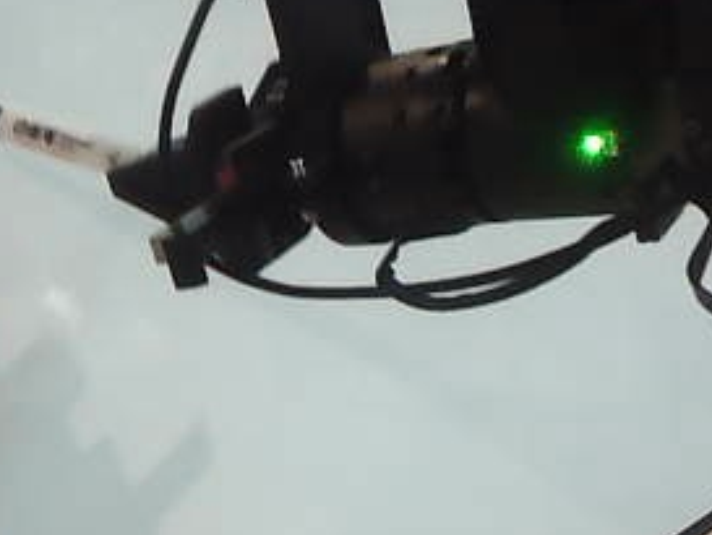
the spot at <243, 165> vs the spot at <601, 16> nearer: The spot at <601, 16>
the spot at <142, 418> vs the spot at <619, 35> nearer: The spot at <619, 35>
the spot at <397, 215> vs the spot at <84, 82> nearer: The spot at <397, 215>
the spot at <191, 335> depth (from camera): 63.3 cm
